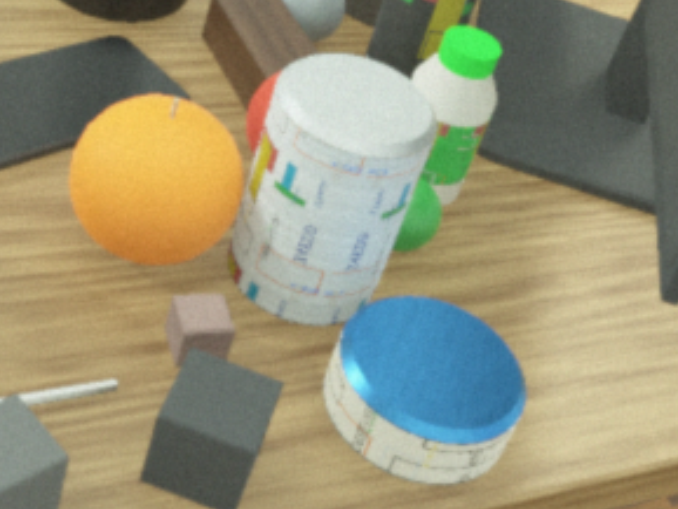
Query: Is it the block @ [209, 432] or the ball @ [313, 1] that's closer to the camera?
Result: The block.
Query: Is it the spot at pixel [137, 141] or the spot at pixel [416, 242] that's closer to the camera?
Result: The spot at pixel [137, 141].
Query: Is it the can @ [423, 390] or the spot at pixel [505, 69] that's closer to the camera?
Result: The can @ [423, 390].
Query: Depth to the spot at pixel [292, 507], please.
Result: 53.3 cm.
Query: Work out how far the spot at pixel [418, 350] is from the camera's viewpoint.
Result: 56.9 cm.
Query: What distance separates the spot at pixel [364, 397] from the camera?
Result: 54.4 cm.
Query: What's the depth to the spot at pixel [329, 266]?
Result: 58.3 cm.
